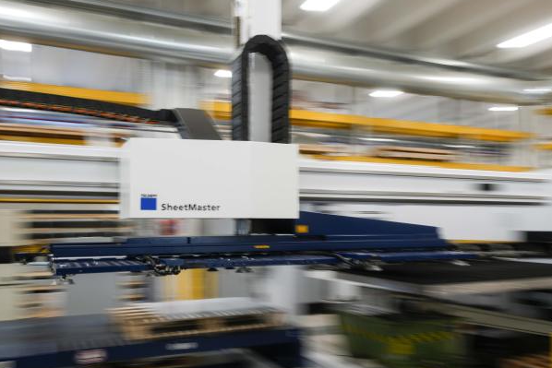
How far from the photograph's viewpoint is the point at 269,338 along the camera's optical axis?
3.14 metres

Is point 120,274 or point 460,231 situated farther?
point 120,274

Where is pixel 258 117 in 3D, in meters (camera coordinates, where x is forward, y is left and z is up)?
(2.85, 0.10, 0.37)

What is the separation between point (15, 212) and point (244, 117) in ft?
10.4

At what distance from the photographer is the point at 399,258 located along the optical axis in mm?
2677

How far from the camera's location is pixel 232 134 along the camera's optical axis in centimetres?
290

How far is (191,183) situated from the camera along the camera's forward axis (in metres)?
2.25

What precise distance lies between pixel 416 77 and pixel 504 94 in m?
1.29

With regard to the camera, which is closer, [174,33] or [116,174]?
[116,174]

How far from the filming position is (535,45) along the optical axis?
21.2ft

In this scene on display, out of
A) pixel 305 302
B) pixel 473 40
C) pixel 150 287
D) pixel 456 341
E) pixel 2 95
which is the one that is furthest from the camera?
pixel 473 40

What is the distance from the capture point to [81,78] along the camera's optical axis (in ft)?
20.6

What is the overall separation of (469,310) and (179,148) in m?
2.56

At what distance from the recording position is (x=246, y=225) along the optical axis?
105 inches

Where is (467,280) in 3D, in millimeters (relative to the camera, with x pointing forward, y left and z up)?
(2188, -863, -437)

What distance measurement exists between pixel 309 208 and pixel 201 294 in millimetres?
2596

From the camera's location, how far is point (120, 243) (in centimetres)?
223

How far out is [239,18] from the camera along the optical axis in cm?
300

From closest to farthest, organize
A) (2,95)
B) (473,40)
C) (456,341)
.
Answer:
(2,95), (456,341), (473,40)

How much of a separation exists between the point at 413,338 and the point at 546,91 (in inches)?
178

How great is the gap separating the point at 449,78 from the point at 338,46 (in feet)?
4.97

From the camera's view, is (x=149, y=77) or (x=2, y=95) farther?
(x=149, y=77)

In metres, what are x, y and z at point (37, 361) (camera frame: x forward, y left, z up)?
(2.60, 1.25, -0.93)
